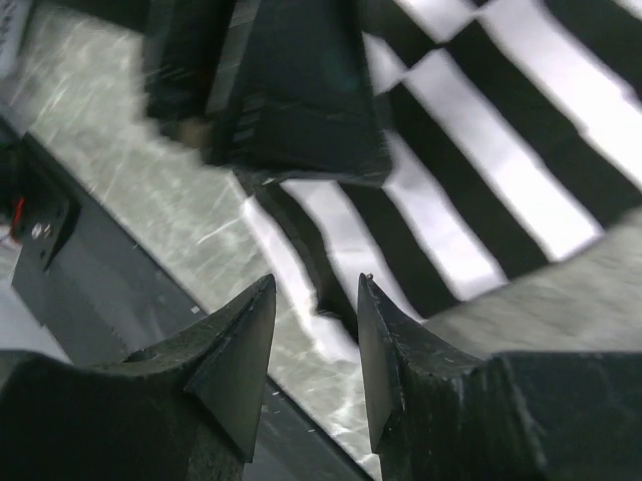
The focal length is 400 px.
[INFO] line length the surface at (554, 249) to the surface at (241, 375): 13.4 cm.
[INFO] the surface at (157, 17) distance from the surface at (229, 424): 9.5 cm.
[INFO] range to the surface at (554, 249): 16.0 cm.
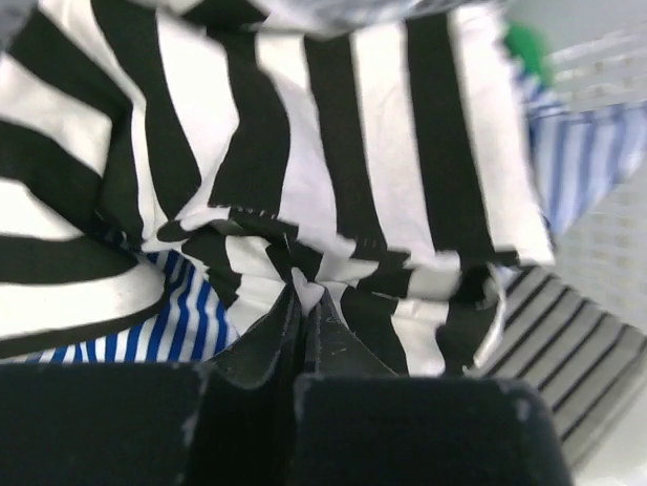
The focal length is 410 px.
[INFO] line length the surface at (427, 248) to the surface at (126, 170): 11.1 cm.
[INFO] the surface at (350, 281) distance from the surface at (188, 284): 7.2 cm.
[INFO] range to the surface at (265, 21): 14.7 cm.
